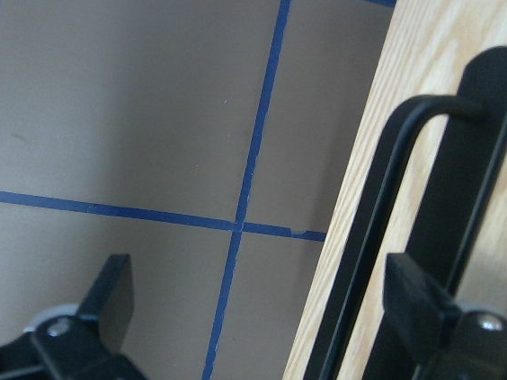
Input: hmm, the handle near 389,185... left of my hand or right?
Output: Right, no doubt.
